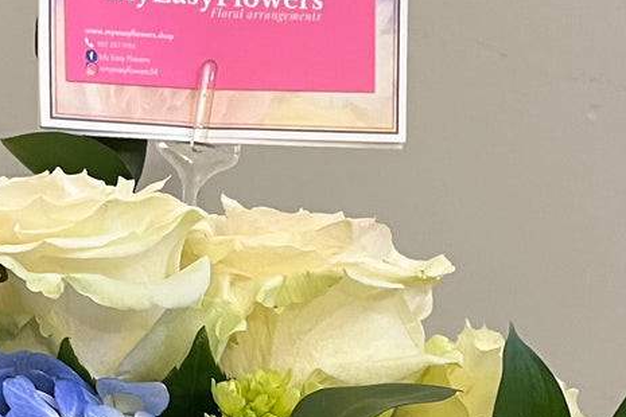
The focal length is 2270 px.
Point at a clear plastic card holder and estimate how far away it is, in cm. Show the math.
Location: (197, 147)
Edge pixels: (189, 205), (210, 59)
Apparent size = √((210 - 189)² + (205 - 59)²) = 148 px
True size ≈ 4.1 cm
Distance from the camera = focal length · true size / apparent size = 2270 · 4.1 / 148 = 62.9 cm
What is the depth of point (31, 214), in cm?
54.5
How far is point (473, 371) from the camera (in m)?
0.566
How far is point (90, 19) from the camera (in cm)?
61.6
